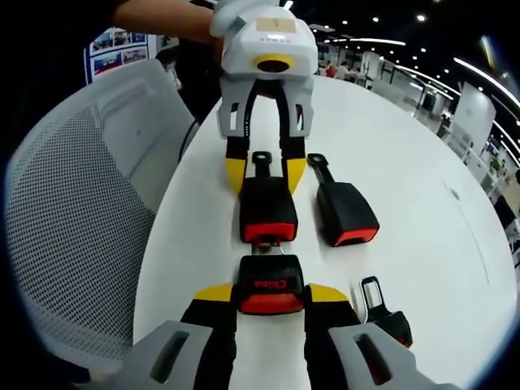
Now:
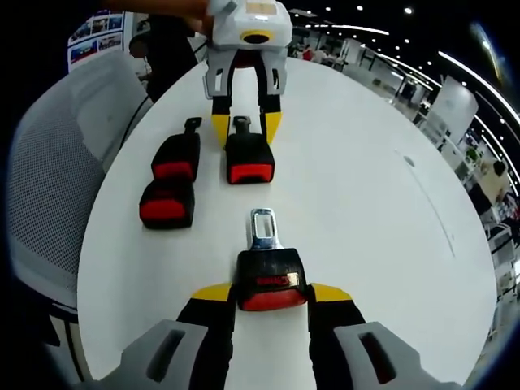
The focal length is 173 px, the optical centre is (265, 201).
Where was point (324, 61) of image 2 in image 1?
[347, 77]
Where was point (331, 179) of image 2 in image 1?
[408, 229]
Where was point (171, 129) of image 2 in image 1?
hidden
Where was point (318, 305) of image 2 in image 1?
on the gripper
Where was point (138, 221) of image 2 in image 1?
hidden
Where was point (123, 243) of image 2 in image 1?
hidden
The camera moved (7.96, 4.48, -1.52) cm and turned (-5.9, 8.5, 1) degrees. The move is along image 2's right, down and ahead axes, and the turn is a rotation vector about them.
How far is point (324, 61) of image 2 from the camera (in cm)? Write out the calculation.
In image 1: (347, 77)
Lens distortion: too large to triangulate
Depth by eye: about 371.8 cm
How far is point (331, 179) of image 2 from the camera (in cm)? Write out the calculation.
In image 1: (408, 229)
Lens distortion: too large to triangulate
Depth by eye: about 22.1 cm
